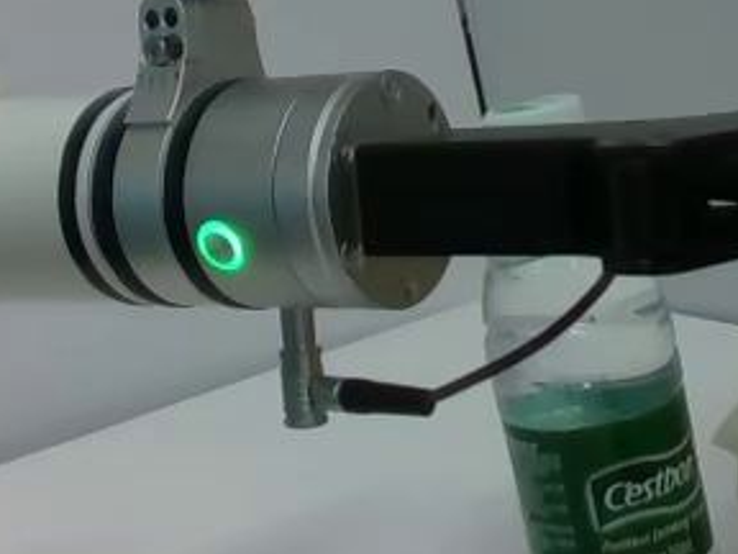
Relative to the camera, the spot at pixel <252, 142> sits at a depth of 38.4 cm.
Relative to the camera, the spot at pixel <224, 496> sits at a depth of 75.5 cm.
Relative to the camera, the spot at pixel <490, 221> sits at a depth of 35.2 cm.
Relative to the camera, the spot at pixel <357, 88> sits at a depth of 37.9 cm.
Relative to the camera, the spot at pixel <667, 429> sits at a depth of 47.7 cm.
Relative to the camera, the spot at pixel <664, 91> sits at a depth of 82.5 cm.
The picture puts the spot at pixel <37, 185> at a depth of 42.4 cm.
